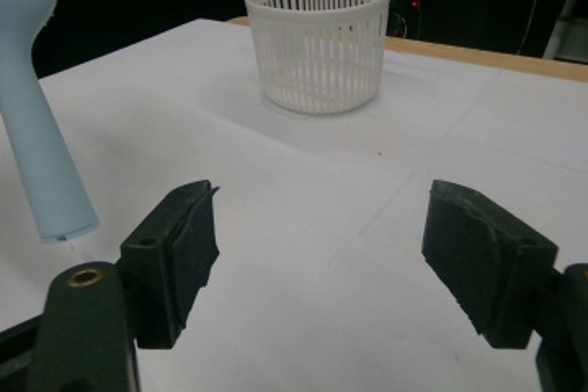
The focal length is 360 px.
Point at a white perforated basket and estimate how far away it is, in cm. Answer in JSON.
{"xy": [317, 36], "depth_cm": 27.9}
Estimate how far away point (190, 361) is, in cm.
17.2
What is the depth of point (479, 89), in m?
0.346
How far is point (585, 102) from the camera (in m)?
0.310
